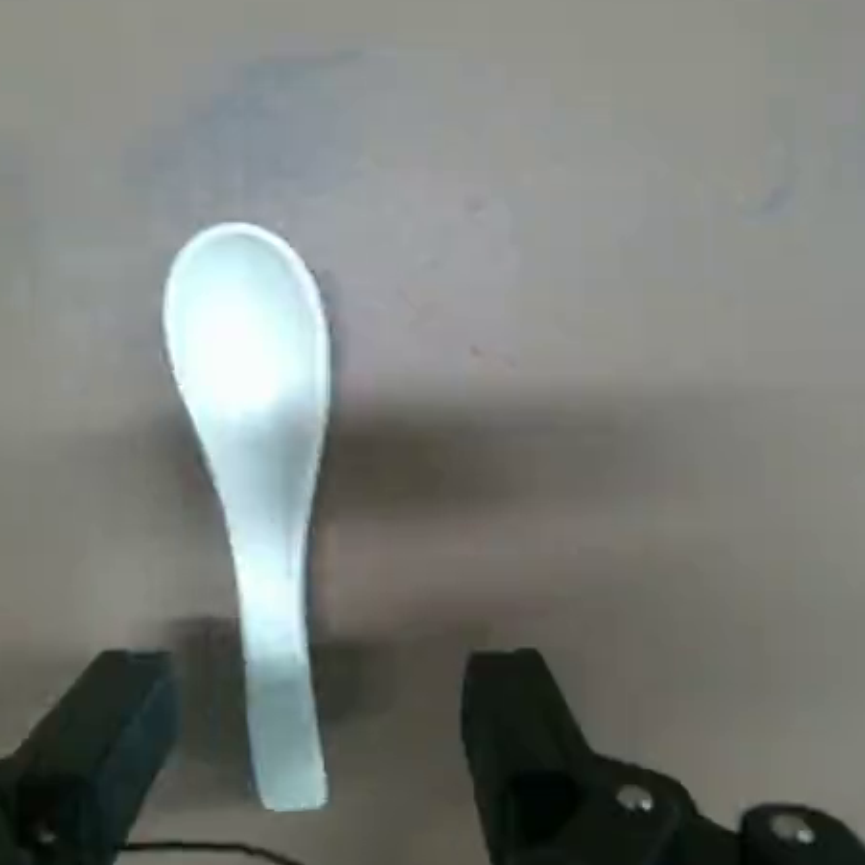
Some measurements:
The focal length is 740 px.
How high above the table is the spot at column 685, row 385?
About 0.0 inches
